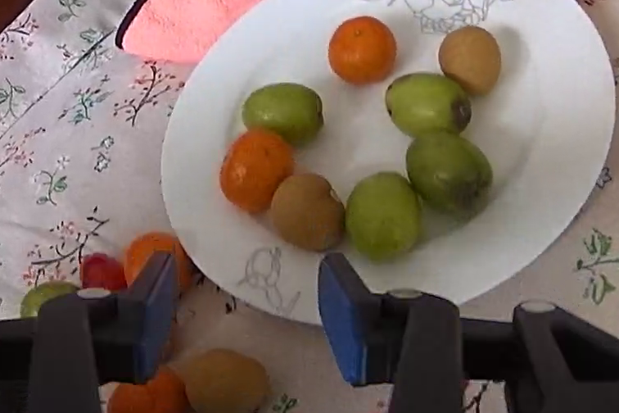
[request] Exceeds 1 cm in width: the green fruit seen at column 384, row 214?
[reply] yes
